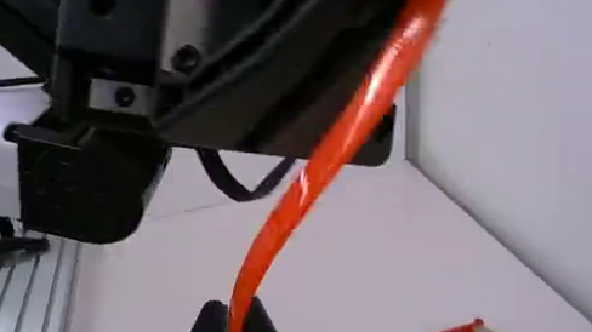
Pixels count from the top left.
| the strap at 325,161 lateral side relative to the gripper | right |
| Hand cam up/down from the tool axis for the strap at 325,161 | up |
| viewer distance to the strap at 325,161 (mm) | 66 |
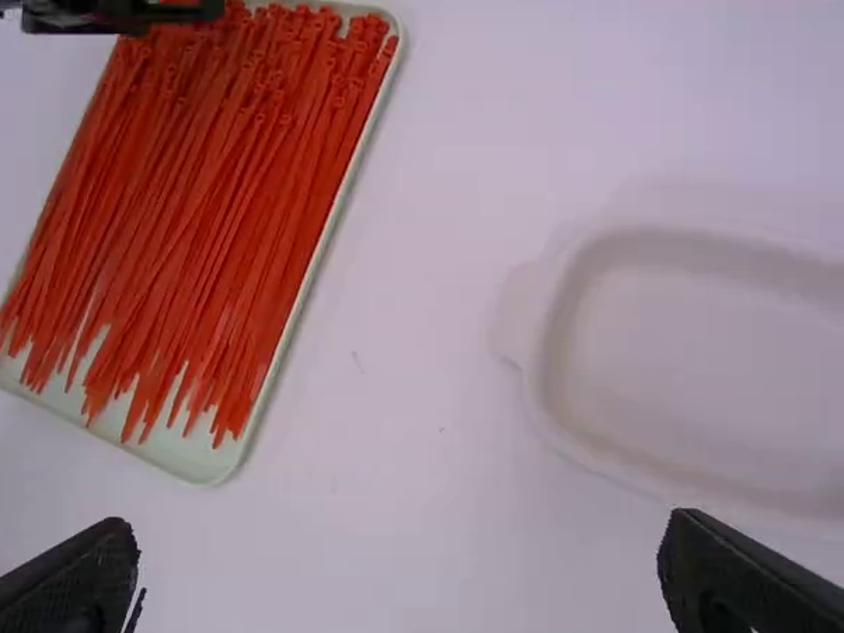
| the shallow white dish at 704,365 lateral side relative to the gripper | right |
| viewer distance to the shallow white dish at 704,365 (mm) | 315 |
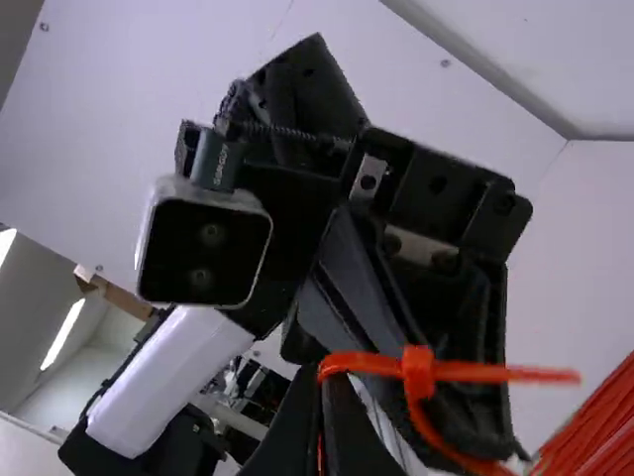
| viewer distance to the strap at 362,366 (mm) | 90 |
